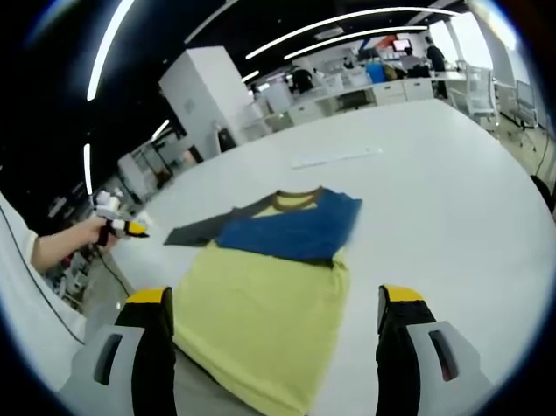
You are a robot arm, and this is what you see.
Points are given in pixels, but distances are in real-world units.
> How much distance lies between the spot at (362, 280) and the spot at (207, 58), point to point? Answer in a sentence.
The Euclidean distance from the spot at (362, 280) to the spot at (207, 58) measures 3.663 m.
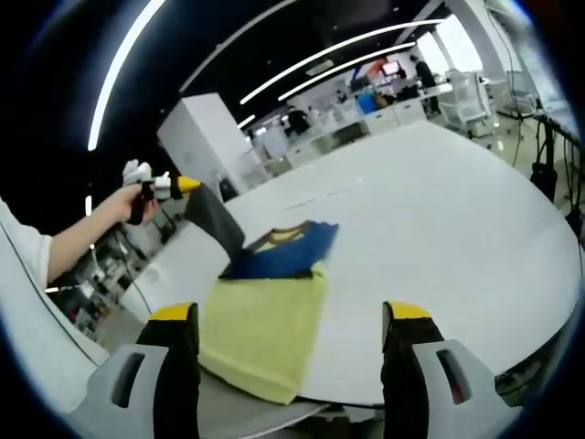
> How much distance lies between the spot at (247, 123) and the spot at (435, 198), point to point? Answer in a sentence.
The Euclidean distance from the spot at (247, 123) to the spot at (435, 198) measures 6.512 m.
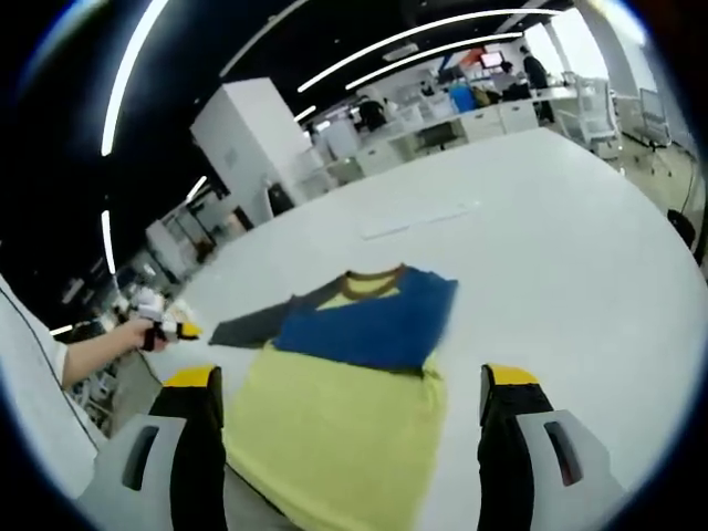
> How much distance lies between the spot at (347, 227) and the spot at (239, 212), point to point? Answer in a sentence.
The Euclidean distance from the spot at (347, 227) to the spot at (239, 212) measures 3.357 m.
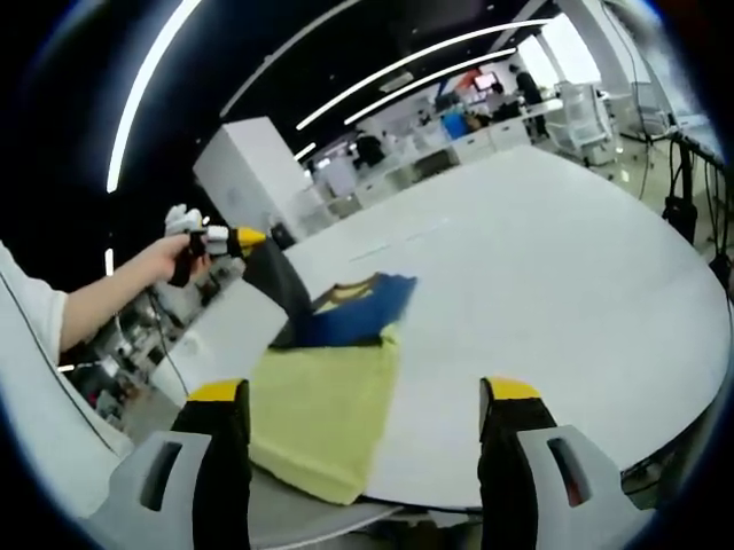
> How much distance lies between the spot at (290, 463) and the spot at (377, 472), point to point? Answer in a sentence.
The Euclidean distance from the spot at (290, 463) to the spot at (377, 472) measures 0.127 m.
